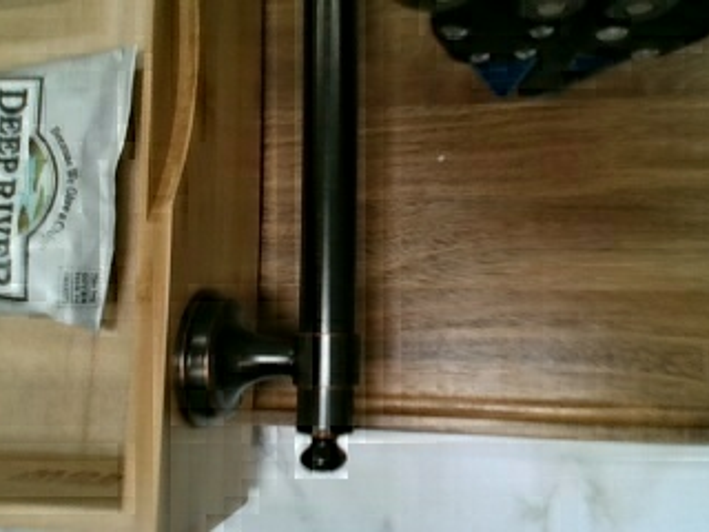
From where the picture was taken, the spot at pixel (67, 311) is about 0.308 meters away.
The spot at pixel (461, 362) appears at a camera distance of 0.307 meters.
The camera's distance to the spot at pixel (599, 311) comes out to 0.297 meters.
The distance between the lens and the spot at pixel (289, 134) is 0.334 meters.
The spot at pixel (561, 169) appears at a camera distance of 0.308 meters.
